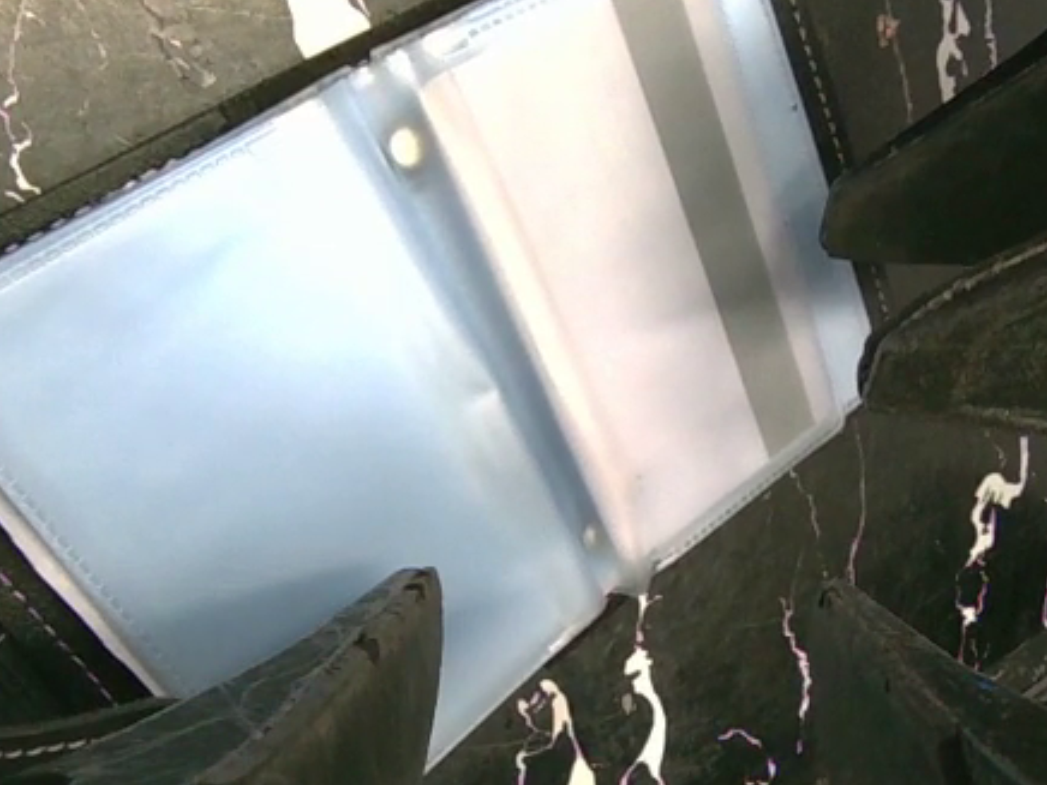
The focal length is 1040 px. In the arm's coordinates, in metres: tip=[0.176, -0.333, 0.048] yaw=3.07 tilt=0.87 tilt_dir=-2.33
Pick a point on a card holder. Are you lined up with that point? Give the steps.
Card holder: pixel (455, 334)
Going straight down, the gripper lands at: (523, 554)
Gap right in the image ≈ -0.011 m
Gap up in the image ≈ 0.036 m
Image right, in the arm's axes = (cos(yaw), sin(yaw)) = (cos(3.07), sin(3.07)) = (-0.997, 0.072)
Image up, in the arm's axes = (-sin(yaw), cos(yaw)) = (-0.072, -0.997)
Move = gap right × image right + gap up × image up = -0.011 × (-0.997, 0.072) + 0.036 × (-0.072, -0.997) = (0.008, -0.037) m
New position = tip + move = (0.176, -0.333) + (0.008, -0.037) = (0.184, -0.370) m
Distance to move = √(0.008² + (-0.037)²) = 0.038 m
Lined up (within 0.02 m)? 0.038 ≥ 0.02, so no
